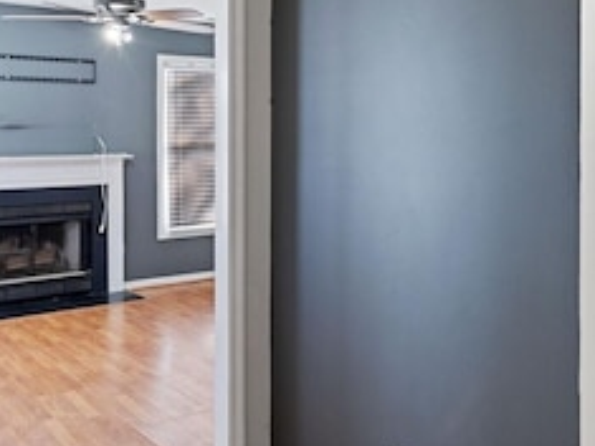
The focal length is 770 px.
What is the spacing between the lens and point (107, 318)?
6230mm

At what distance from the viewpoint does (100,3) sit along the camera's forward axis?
185 inches

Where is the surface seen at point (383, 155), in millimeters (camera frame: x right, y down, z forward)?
(297, -231, 2576)

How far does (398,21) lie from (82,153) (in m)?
4.92

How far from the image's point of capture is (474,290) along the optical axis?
2249 mm

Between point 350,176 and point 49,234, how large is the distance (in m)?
4.67

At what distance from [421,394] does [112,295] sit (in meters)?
4.91

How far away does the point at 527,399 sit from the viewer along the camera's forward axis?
210cm

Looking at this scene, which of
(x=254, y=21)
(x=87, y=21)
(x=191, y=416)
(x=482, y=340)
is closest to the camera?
(x=482, y=340)

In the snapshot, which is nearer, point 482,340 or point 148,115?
point 482,340

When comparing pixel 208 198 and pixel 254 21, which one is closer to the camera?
pixel 254 21

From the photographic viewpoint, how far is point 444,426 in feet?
7.86

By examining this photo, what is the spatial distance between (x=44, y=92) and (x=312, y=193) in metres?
4.37

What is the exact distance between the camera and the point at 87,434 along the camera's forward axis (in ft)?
12.9

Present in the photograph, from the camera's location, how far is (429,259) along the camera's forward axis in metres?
2.41

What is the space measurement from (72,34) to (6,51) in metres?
0.55

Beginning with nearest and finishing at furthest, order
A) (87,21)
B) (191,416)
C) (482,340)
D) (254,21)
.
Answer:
(482,340), (254,21), (191,416), (87,21)

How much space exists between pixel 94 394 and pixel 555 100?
3352 mm

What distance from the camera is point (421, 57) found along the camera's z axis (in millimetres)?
2375

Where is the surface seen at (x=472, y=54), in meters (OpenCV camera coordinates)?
(0.52, -0.50, 2.19)

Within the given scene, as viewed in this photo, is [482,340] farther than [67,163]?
No

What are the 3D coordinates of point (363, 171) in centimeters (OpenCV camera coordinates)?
(24, -19, 268)

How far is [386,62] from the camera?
253cm
